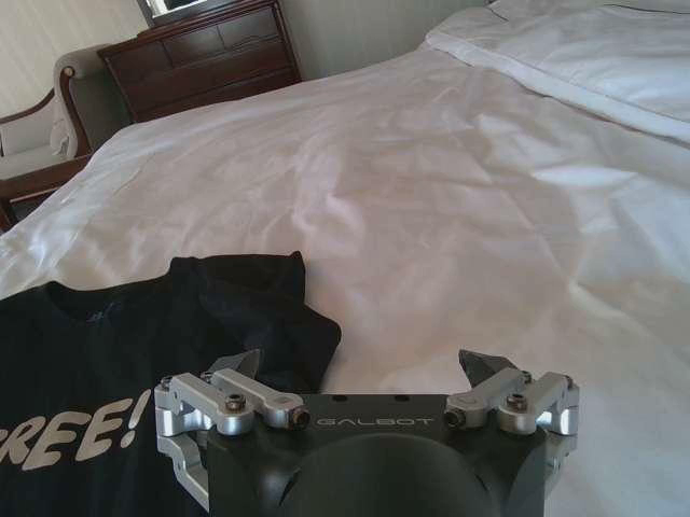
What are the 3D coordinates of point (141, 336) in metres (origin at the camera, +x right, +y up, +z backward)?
(-0.203, -0.076, -0.431)

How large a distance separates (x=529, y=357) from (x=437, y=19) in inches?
128.86

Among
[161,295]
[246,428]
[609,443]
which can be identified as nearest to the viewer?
[246,428]

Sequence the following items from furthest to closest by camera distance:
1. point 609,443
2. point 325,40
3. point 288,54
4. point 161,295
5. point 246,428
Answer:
point 325,40 > point 288,54 > point 161,295 > point 609,443 > point 246,428

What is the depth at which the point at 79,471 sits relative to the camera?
0.318m

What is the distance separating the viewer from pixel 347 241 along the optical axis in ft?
1.614

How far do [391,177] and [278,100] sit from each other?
0.712 metres

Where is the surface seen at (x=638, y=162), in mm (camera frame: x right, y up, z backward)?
(311, 105, -436)

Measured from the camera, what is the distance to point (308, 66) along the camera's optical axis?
3117 mm

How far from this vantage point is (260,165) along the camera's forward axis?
76.4 centimetres

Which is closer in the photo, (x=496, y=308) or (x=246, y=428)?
(x=246, y=428)

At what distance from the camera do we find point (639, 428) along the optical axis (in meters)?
0.228

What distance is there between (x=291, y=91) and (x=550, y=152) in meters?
0.910

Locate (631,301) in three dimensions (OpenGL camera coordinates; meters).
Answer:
(0.221, -0.029, -0.318)

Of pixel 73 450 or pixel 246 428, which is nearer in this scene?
pixel 246 428

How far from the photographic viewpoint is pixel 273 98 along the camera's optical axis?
3.982ft

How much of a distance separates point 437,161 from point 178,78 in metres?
2.590

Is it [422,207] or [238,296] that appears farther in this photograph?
[422,207]

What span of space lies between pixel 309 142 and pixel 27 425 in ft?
1.918

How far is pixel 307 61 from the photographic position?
310.3 centimetres

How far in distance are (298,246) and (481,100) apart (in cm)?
45.7

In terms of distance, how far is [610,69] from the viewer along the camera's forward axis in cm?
56.4

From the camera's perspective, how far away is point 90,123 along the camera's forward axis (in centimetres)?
263.0
